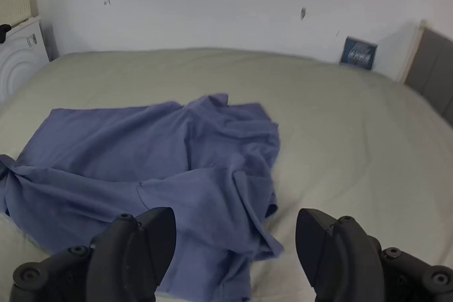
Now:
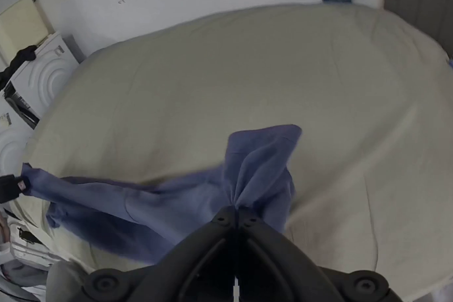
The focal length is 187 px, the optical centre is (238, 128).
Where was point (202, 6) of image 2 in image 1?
[196, 34]
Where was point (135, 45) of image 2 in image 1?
[103, 63]
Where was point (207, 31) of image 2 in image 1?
[189, 72]
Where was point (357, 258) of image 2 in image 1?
out of view
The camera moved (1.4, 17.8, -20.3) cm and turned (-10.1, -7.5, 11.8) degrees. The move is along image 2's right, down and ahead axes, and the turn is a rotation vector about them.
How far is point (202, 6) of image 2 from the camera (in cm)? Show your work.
Match in image 1: (196, 34)
Lens distortion: too large to triangulate
Depth by eye ~ 92.0 cm
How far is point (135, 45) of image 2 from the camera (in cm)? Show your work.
Match in image 1: (103, 63)
Lens distortion: too large to triangulate
Depth by eye ~ 86.4 cm
